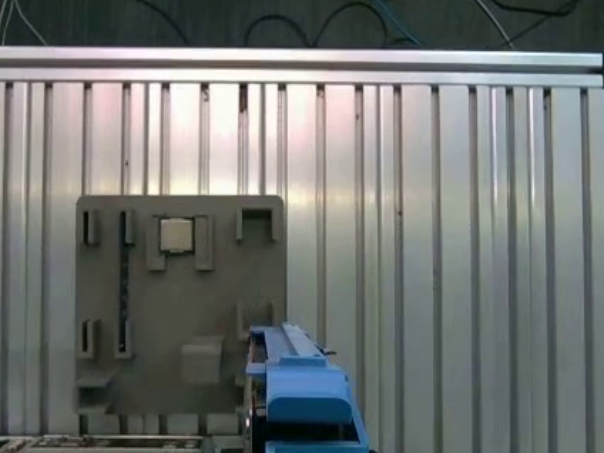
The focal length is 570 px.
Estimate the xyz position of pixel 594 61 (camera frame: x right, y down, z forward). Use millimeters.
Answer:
(308, -173, 628)

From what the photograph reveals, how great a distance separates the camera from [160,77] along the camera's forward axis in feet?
1.905

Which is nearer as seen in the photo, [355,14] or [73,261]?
[73,261]

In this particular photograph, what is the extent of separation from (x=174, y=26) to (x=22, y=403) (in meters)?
1.132

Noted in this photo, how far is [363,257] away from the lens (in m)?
0.586

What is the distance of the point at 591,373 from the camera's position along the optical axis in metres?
0.601

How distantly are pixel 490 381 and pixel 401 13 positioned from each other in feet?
3.796

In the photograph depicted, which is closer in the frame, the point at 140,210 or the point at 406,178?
the point at 140,210

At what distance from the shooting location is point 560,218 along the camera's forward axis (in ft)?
2.007

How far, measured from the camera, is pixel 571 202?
0.615 metres

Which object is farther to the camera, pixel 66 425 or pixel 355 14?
pixel 355 14

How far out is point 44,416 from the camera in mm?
536

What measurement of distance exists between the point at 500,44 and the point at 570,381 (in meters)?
1.152

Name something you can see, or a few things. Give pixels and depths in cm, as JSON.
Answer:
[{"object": "grey parts fixture", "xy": [178, 308], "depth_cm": 55.2}, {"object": "disk", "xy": [299, 401], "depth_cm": 11.5}]

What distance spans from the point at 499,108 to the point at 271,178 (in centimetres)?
25.1

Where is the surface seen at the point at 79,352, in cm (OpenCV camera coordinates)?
(-21.3, 12.0, 51.8)

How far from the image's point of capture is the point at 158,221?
54.9cm

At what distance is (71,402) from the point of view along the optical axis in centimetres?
53.9
